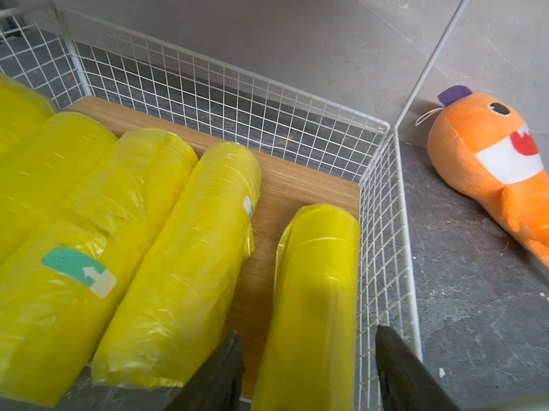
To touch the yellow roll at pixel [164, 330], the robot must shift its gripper 6 cm to the left, 0 cm up and 0 cm forward.
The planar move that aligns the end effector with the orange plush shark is 19 cm to the right and 2 cm up.
